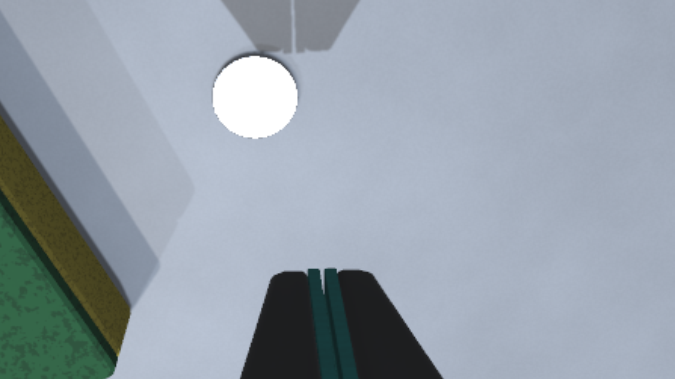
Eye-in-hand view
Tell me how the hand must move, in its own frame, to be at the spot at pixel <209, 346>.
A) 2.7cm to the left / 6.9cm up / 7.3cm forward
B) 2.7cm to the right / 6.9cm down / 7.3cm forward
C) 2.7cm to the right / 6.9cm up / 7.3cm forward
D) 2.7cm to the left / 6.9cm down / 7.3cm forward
D
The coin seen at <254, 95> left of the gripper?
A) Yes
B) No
A
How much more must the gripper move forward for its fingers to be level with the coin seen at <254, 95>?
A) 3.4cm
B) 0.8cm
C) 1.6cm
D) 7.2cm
D
